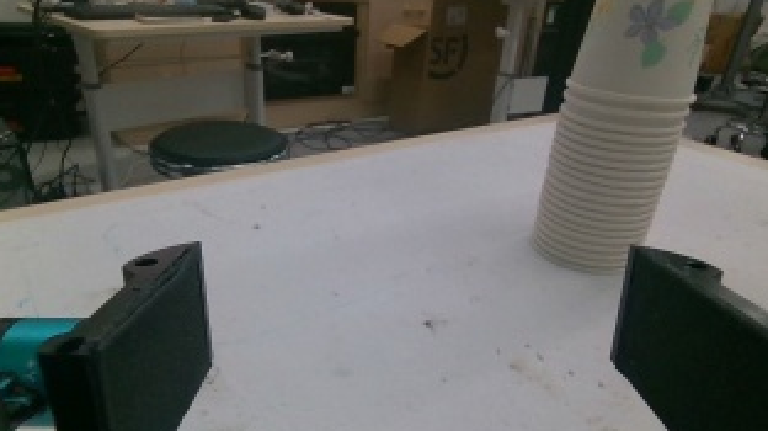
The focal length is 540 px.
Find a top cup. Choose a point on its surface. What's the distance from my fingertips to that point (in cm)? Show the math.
Where the fingertips would meet: pixel (409, 303), depth: about 11.4 cm
Top cup: pixel (641, 50), depth: about 28.5 cm
Forward = object depth - fingertip depth = 28.5 - 11.4 = 17.1 cm
Right of the fingertips: about 13.9 cm
Down from the fingertips: about -12.4 cm
Distance = sqrt(forward^2 + right^2 + down^2) = sqrt(17.1^2 + 13.9^2 + (-12.4)^2) = 25.3 cm
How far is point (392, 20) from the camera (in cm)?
282.1
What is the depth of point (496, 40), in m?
2.614
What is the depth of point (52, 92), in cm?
222.8
